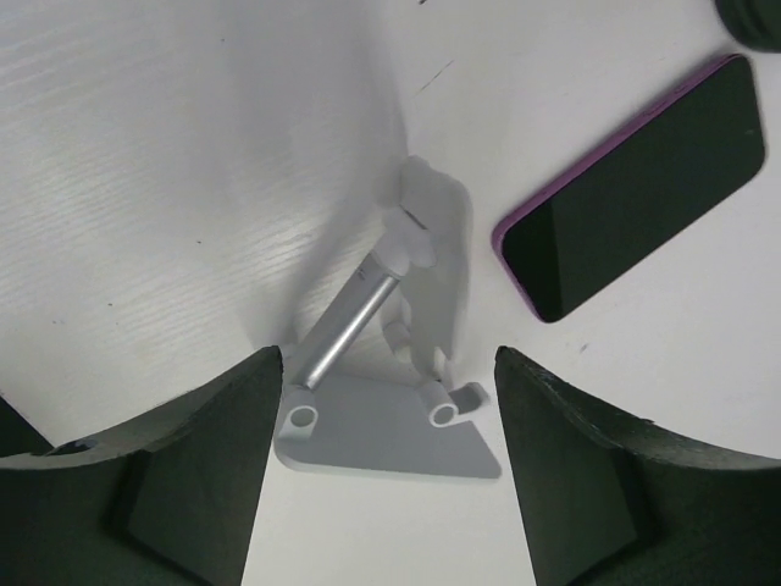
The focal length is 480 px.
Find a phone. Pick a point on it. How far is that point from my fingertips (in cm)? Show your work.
Where the fingertips would meet: at (388, 356), depth ≈ 14.9 cm
Phone: at (692, 149), depth ≈ 23.0 cm
Forward = object depth - fingertip depth = 23.0 - 14.9 = 8.1 cm
Right of the fingertips ≈ 14.7 cm
Down from the fingertips ≈ -9.1 cm
Straight-line distance = √(forward² + right² + down²) = √(8.1² + 14.7² + (-9.1)²) = 19.1 cm
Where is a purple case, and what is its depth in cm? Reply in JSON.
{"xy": [614, 141], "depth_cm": 22.1}
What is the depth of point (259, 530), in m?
0.281
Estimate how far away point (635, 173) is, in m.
0.228
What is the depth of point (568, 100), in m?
0.208
